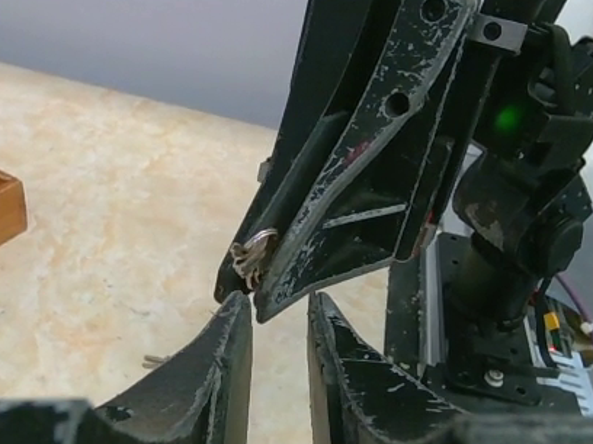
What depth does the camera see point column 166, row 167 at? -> 58.8cm.
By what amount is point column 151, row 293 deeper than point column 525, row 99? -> 13.2cm.
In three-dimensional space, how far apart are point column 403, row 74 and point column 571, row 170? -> 22.9cm.
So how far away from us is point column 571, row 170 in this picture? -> 36.4cm.
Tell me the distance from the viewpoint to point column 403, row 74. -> 18.4cm.
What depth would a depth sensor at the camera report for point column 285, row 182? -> 17.8cm.
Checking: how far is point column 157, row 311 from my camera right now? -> 41.9cm.
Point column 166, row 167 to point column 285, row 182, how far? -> 43.3cm.
